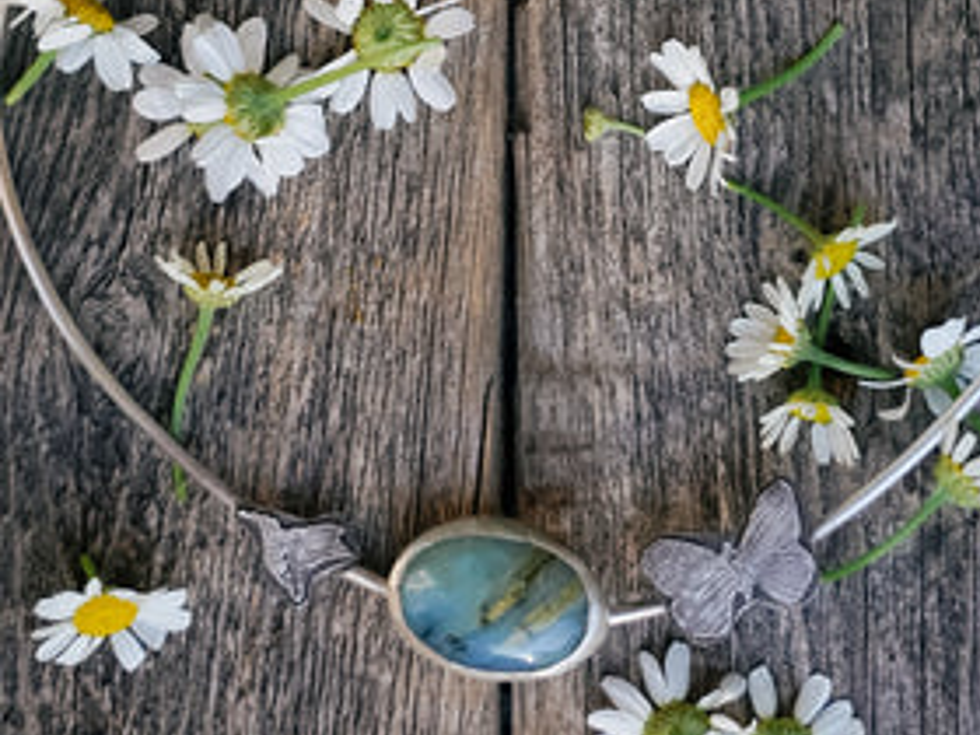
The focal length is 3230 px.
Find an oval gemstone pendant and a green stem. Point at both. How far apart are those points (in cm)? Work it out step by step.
Oval gemstone pendant: at (495, 600), depth ≈ 37.8 cm
Green stem: at (187, 383), depth ≈ 39.1 cm
Gap in the image plane ≈ 4.5 cm
Depth gap = 39.1 - 37.8 = 1.3 cm
Distance = √(gap in the image plane² + depth gap²) = √(4.5² + 1.3²) = 4.7 cm
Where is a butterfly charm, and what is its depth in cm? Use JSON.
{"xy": [736, 568], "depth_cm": 37.8}
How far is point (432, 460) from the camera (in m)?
0.394
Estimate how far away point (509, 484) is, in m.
0.394
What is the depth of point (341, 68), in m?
0.393
